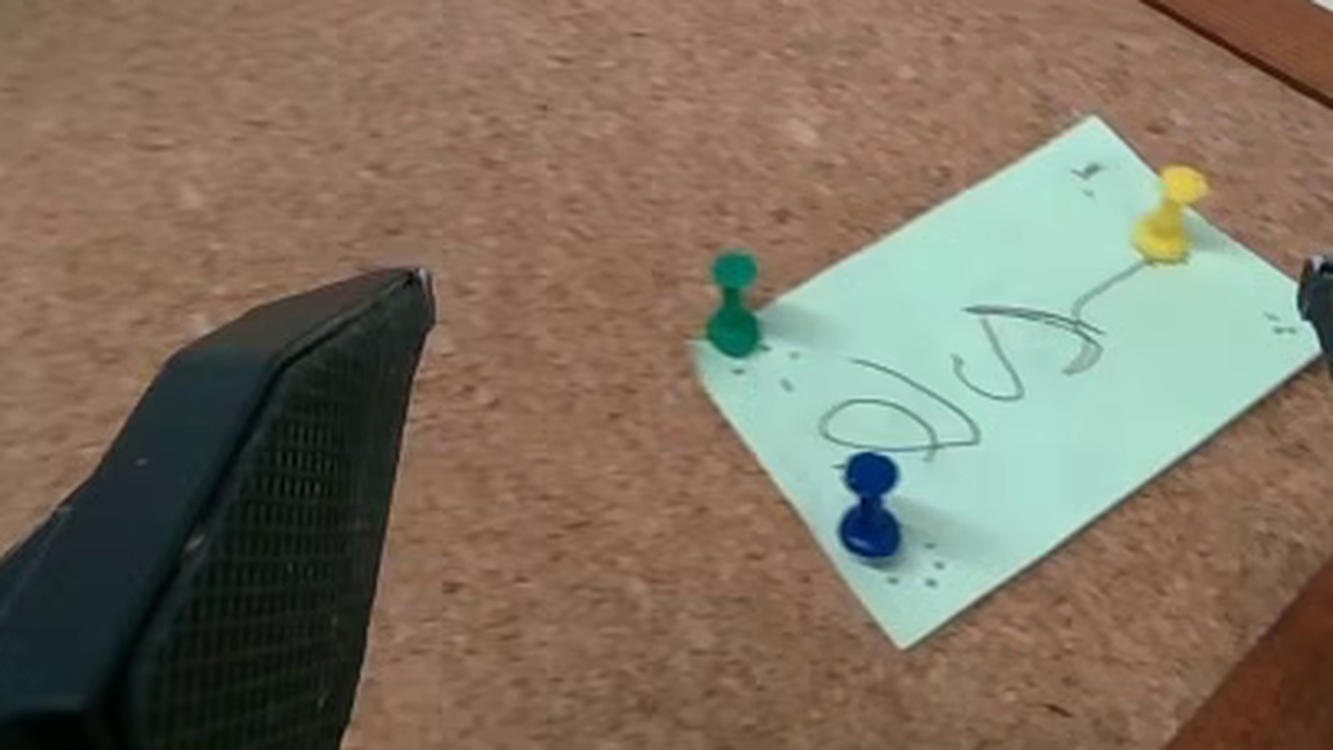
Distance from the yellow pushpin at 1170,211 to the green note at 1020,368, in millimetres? About 31 mm.
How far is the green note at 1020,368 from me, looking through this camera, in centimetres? About 17.3 cm.
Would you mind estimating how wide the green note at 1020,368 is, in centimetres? About 5.0 cm.
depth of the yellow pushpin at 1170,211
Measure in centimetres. About 17.8 cm.
